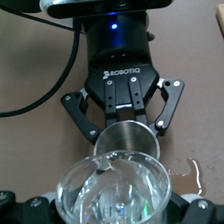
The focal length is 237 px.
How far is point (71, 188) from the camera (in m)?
0.12
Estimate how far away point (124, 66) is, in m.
0.25
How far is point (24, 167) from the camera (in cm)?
32.0
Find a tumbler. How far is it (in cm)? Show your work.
Pixel: (113, 193)
Edges: (56, 194), (171, 194)
Apparent size = 171 − 56 = 115 px
Real size ≈ 5.5 cm
Distance from the camera = focal length × real size ÷ apparent size = 237 × 5.5 ÷ 115 = 11.3 cm
